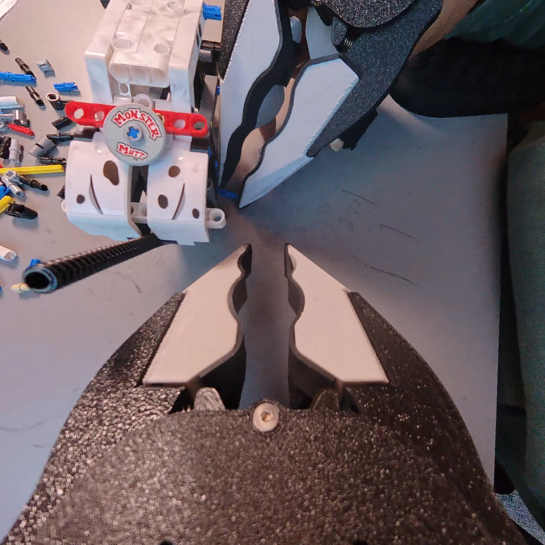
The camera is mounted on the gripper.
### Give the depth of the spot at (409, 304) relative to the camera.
17.3 centimetres

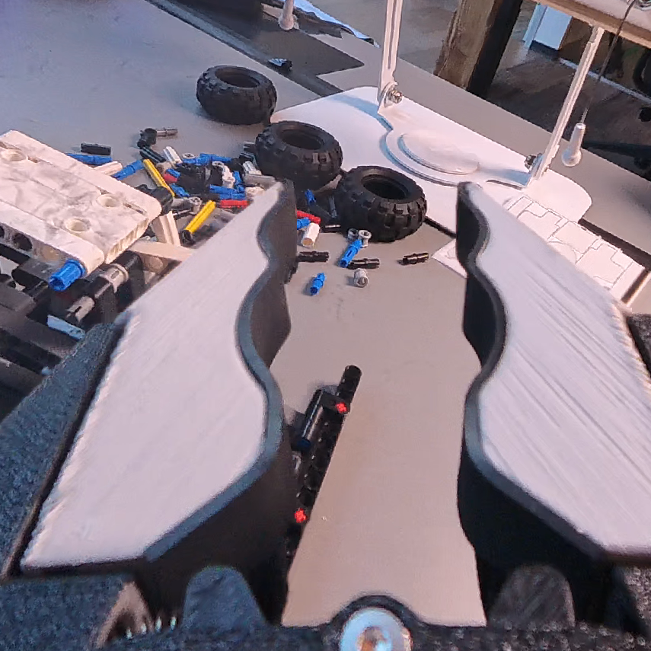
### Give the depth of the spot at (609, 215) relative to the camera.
45.7 centimetres

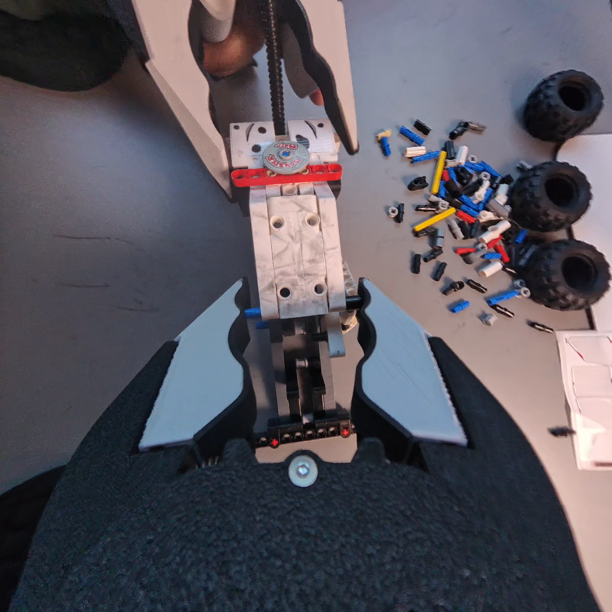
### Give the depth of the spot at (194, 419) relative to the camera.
6.5 centimetres

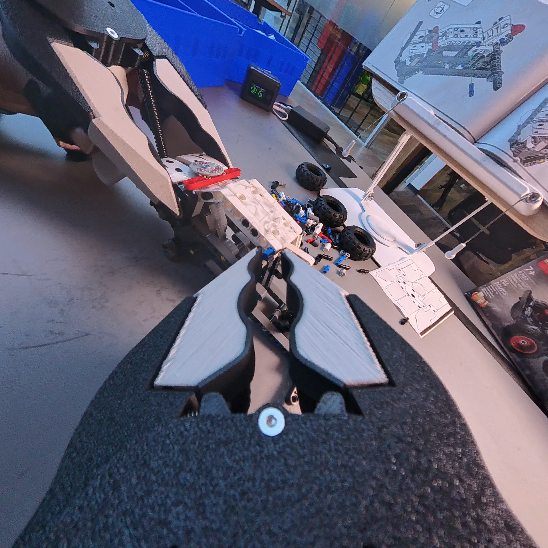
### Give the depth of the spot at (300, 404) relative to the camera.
17.8 centimetres

